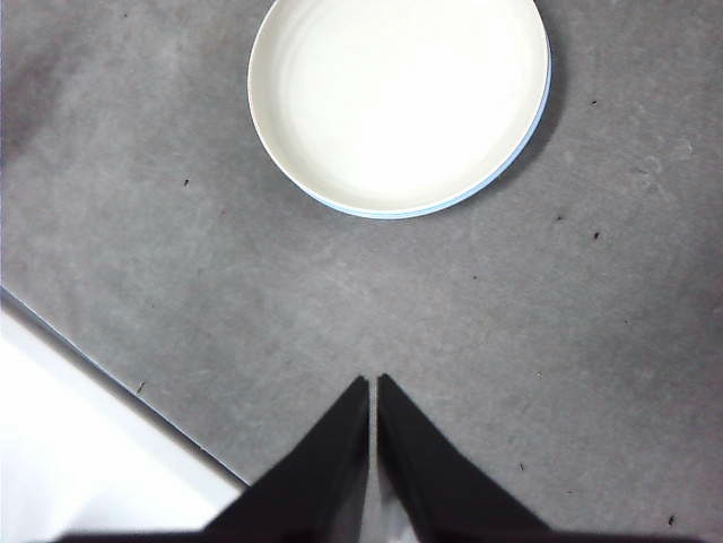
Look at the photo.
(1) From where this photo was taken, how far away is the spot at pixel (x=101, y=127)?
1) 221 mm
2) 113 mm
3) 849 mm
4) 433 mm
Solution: 4
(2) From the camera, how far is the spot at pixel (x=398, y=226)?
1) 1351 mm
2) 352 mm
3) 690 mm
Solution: 2
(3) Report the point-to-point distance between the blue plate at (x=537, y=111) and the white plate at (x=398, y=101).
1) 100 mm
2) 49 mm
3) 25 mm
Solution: 1
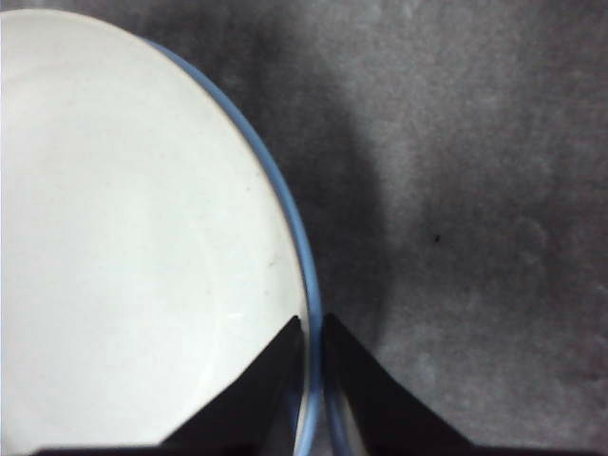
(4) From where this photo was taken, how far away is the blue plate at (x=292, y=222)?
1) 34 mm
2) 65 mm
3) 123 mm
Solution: 3
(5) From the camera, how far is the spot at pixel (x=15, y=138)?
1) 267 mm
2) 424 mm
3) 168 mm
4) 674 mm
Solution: 3
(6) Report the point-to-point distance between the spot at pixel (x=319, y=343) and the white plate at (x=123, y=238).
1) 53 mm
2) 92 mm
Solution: 2
